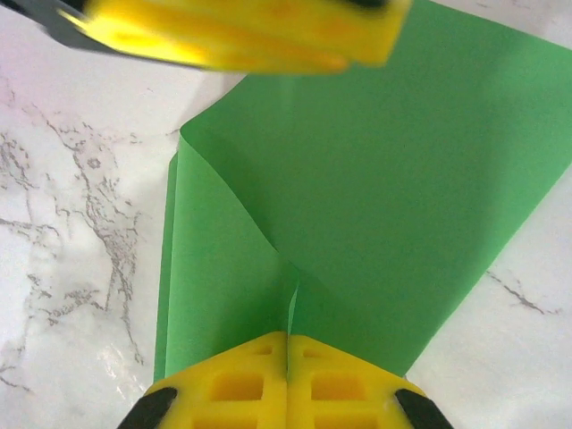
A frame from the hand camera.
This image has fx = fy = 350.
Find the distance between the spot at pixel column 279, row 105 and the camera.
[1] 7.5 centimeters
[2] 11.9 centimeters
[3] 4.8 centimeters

2

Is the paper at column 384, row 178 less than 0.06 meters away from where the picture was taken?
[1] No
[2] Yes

1

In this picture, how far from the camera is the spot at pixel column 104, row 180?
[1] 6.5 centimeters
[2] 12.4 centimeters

2

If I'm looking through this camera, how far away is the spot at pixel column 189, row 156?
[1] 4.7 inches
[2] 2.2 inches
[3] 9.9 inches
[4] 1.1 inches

1

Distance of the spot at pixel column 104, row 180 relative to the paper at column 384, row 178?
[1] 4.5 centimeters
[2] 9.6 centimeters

2

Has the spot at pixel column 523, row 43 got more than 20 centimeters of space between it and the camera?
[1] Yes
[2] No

2

